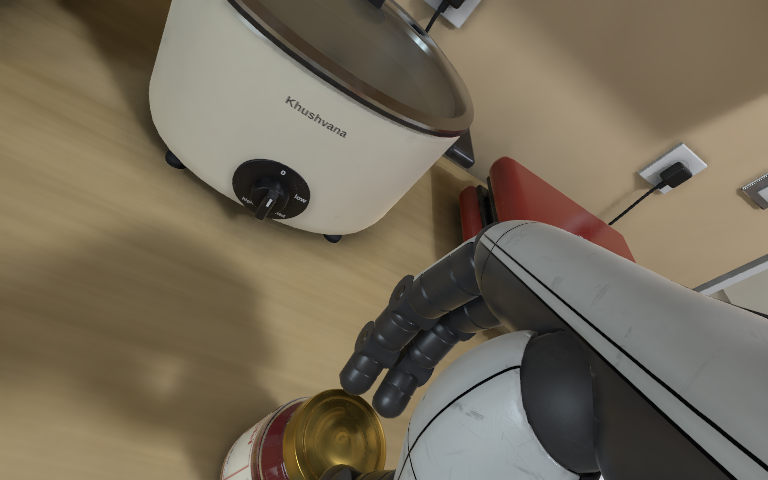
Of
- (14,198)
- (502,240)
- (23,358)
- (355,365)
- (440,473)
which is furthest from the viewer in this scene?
(14,198)

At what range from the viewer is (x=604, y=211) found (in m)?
0.862

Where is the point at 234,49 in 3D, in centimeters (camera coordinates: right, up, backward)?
(-11.0, 14.1, -30.6)

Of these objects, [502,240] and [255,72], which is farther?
[255,72]

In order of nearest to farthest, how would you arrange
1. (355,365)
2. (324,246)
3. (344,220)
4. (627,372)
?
(627,372) < (355,365) < (344,220) < (324,246)

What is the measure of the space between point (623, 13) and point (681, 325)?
26.69 inches

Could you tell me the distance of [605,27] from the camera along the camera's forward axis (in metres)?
0.607

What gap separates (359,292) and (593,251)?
1.146 feet

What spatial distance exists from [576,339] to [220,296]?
318mm

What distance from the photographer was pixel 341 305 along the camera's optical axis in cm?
42.6

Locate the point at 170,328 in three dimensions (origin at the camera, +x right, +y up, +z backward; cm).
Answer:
(-16.3, -6.8, -31.7)

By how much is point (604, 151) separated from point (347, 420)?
720 mm

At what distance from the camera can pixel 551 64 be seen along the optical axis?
0.650 m

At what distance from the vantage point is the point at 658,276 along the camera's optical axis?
0.333 ft

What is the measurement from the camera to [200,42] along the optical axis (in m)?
0.318

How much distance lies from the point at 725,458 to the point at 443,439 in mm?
58

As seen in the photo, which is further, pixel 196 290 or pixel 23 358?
pixel 196 290

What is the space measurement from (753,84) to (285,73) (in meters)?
0.755

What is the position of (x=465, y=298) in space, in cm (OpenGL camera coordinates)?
(3.7, -2.7, -19.0)

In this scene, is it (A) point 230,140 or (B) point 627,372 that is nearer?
(B) point 627,372

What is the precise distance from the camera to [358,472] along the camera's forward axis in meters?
0.171

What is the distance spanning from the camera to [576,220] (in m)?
0.617

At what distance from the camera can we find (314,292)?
0.415m
